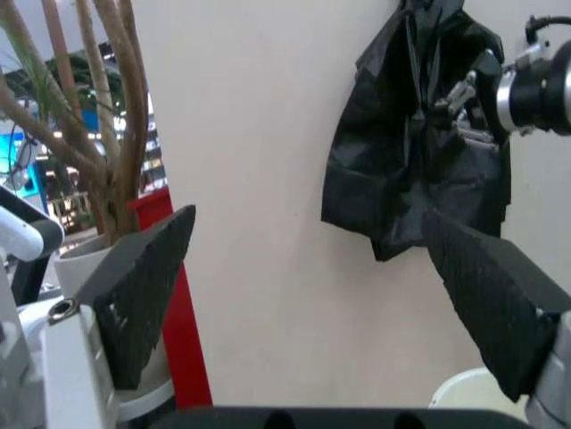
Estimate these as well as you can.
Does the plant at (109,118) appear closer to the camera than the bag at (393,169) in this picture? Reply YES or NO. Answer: NO.
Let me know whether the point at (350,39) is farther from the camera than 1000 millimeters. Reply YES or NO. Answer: NO.
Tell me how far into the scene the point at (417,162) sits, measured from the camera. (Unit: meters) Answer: 0.572 meters or so.
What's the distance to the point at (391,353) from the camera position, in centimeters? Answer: Estimated at 68.3 centimeters.
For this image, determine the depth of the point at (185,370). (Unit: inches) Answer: Looks like 33.4 inches.
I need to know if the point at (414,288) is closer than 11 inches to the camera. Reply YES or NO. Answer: NO.
